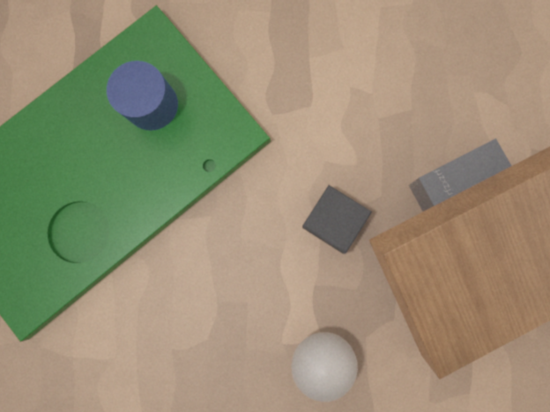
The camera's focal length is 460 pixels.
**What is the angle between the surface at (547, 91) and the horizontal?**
0°

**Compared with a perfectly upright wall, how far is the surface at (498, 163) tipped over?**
90°

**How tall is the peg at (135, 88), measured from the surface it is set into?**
3 centimeters

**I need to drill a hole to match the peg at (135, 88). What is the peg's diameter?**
4 centimeters

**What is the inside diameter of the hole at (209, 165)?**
1 centimeter

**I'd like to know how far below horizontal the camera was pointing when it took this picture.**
82°

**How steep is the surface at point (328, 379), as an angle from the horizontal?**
10°

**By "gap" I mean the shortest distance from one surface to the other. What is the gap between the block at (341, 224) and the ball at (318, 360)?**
5 centimeters

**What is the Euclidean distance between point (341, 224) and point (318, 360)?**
9 centimeters

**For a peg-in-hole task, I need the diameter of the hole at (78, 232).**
4 centimeters

